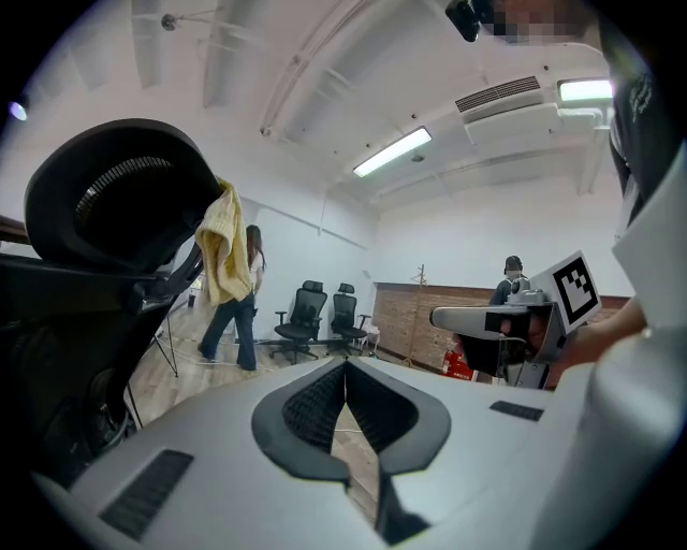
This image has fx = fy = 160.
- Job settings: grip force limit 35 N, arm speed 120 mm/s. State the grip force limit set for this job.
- The grip force limit is 35 N.
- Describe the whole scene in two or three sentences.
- A wide fisheye view shows a white-walled room with a pale wood-look floor, ceiling lights and several black office chairs, one of them close by on the left with a cloth draped over it. A gripper with dark jaws fills the bottom of the view, and another device carrying a black-and-white square marker is on the right. A long-haired person is on the left, another person wearing dark headwear is in the background, and part of someone else is visible at the right edge.
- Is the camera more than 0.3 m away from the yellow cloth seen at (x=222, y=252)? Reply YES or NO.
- NO
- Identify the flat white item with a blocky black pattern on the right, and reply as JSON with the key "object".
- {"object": "square fiducial marker"}
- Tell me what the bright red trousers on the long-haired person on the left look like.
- The long-haired person's trousers are dark blue, not bright red.
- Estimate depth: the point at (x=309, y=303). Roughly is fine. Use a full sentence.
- The depth at the point at (x=309, y=303) is 2.4 m.
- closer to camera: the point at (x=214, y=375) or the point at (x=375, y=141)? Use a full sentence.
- Depth-wise, of the point at (x=214, y=375) and the point at (x=375, y=141), the nearer is the point at (x=214, y=375).
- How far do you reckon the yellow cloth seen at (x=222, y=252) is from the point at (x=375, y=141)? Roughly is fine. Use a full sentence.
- The direct distance between the yellow cloth seen at (x=222, y=252) and the point at (x=375, y=141) works out to 3.0 m.
